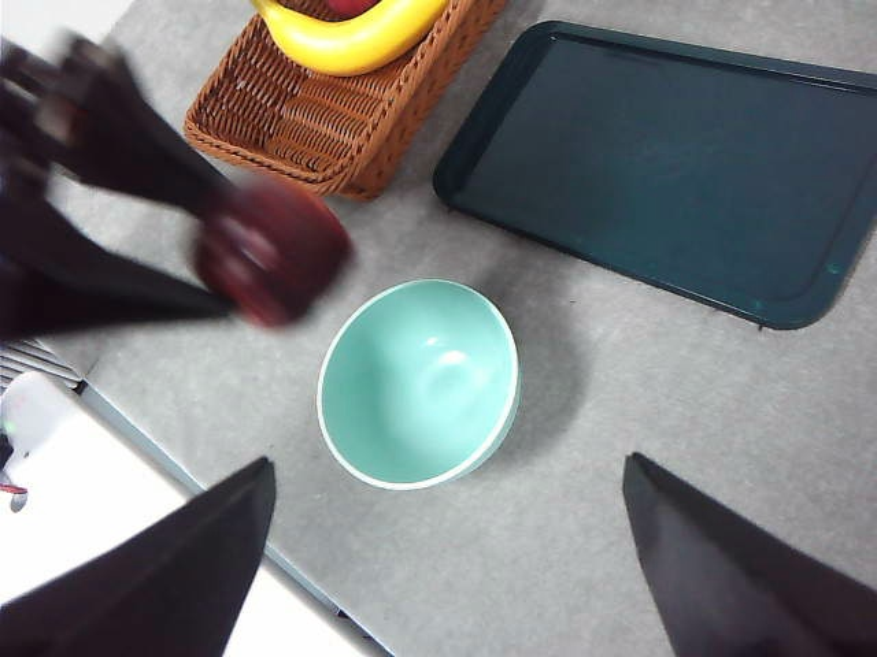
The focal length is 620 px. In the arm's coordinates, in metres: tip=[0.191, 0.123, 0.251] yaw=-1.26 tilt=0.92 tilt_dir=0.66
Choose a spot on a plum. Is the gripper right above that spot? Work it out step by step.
Plum: pixel (270, 252)
Spot straight below the gripper: (634, 580)
Gap right in the picture ≈ -0.072 m
Gap up in the picture ≈ 0.082 m
Picture right, in the arm's axes = (cos(yaw), sin(yaw)) = (cos(-1.26), sin(-1.26)) = (0.306, -0.952)
Picture up, in the arm's axes = (-sin(yaw), cos(yaw)) = (0.952, 0.306)
Move = gap right × picture right + gap up × picture up = -0.072 × (0.306, -0.952) + 0.082 × (0.952, 0.306) = (0.056, 0.094) m
Goal = tip + move = (0.191, 0.123) + (0.056, 0.094) = (0.247, 0.217) m
Length of the move = √(0.056² + 0.094²) = 0.109 m
Lined up (within 0.02 m)? 0.109 ≥ 0.02, so no
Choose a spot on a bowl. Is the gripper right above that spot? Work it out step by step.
Bowl: pixel (418, 385)
Spot straight below the gripper: (634, 580)
Gap right in the picture ≈ -0.118 m
Gap up in the picture ≈ 0.117 m
Picture right, in the arm's axes = (cos(yaw), sin(yaw)) = (cos(-1.26), sin(-1.26)) = (0.306, -0.952)
Picture up, in the arm's axes = (-sin(yaw), cos(yaw)) = (0.952, 0.306)
Move = gap right × picture right + gap up × picture up = -0.118 × (0.306, -0.952) + 0.117 × (0.952, 0.306) = (0.075, 0.148) m
Goal = tip + move = (0.191, 0.123) + (0.075, 0.148) = (0.266, 0.271) m
Length of the move = √(0.075² + 0.148²) = 0.166 m
Lined up (within 0.02 m)? 0.166 ≥ 0.02, so no
